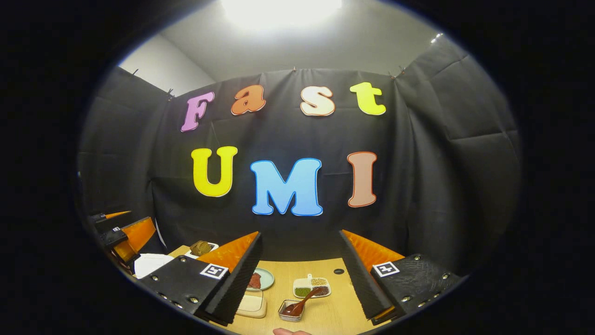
[request] Along the viewing direction, how far away is the surface at 297,78 (millimetres)?
[reply] 782 mm
[request] Compute the depth of the surface at 339,272 in camera coordinates. Measure in millimetres.
[reply] 549 mm
[request] Any idea how far the surface at 339,272 is from the surface at 285,154 (millimetres)?
[reply] 732 mm
[request] Calculate the distance from the surface at 269,140 to the surface at 364,101. Measure in millimetres.
[reply] 611 mm
